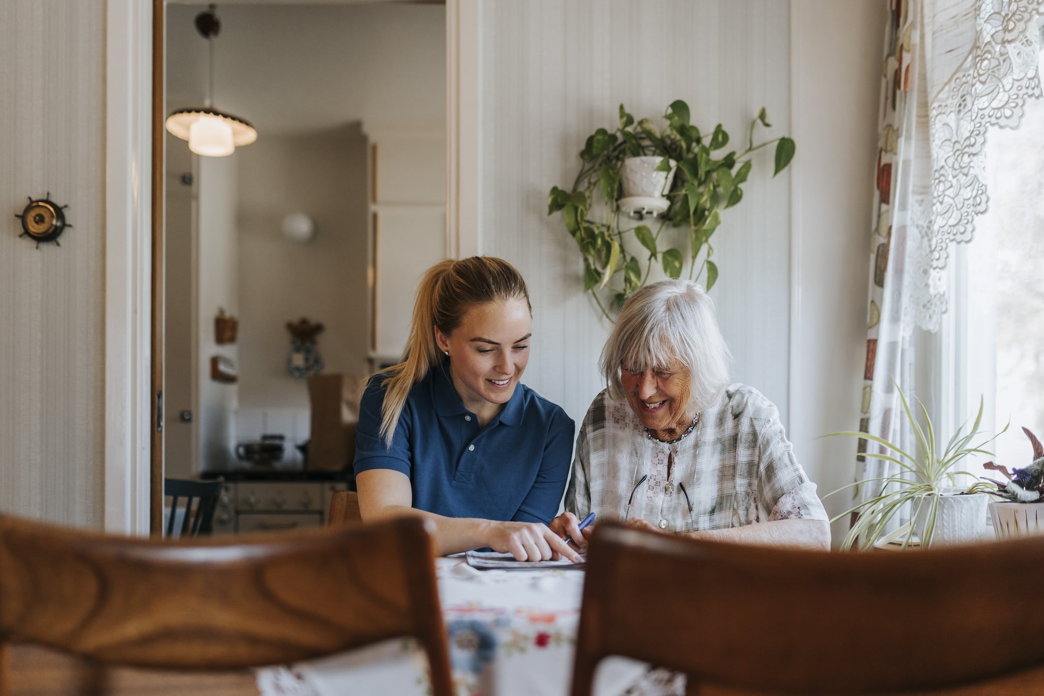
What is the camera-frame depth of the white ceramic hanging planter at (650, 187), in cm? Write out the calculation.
Edge pixels: (642, 156), (642, 219)
Real size across the line of sight ≈ 18.1 cm
Size in pixels = 219 - 156 = 63 px
Focal length ≈ 760 px
Depth = focal length * real size / size in pixels = 760 * 18.1 / 63 = 218.3 cm
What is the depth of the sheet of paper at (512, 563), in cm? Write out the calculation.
Edge pixels: (466, 560), (583, 560)
Real size across the line of sight ≈ 18.2 cm
Size in pixels = 583 - 466 = 117 px
Depth = focal length * real size / size in pixels = 760 * 18.2 / 117 = 118.2 cm
